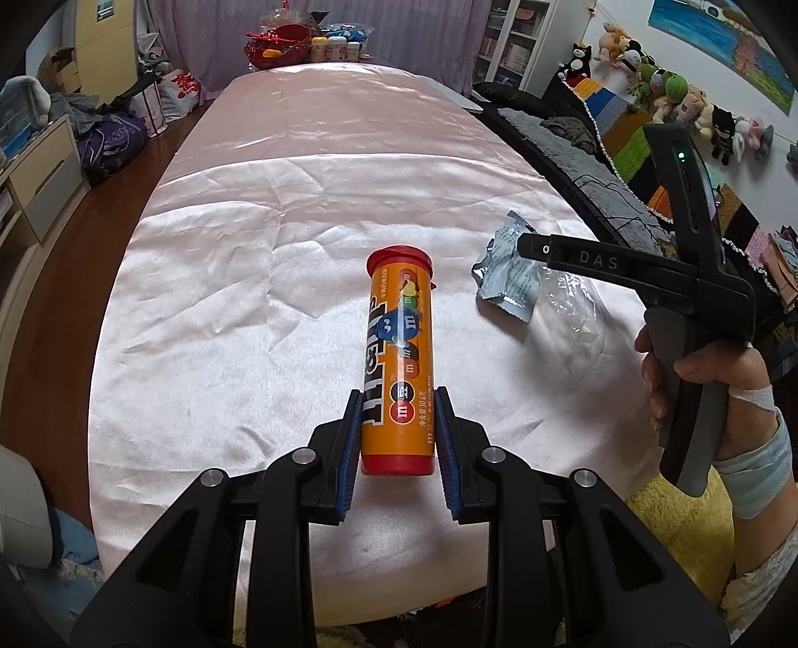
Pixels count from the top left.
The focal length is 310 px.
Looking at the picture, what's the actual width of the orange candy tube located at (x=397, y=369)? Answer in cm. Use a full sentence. To fit around the orange candy tube located at (x=397, y=369), the fingers should spread 2.6 centimeters.
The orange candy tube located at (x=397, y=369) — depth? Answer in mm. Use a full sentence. The orange candy tube located at (x=397, y=369) lies at roughly 109 millimeters from the camera.
